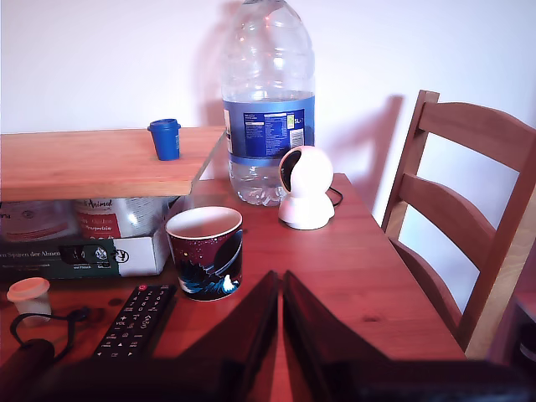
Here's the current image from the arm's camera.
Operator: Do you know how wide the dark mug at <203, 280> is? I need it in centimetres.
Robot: Approx. 7.6 cm
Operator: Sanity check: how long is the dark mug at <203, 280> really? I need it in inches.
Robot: Approx. 4.3 in
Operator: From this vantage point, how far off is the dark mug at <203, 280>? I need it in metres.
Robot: Approx. 0.416 m
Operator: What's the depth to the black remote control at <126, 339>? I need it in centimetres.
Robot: Approx. 34.0 cm
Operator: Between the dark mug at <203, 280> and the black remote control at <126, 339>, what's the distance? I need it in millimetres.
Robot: Approx. 100 mm
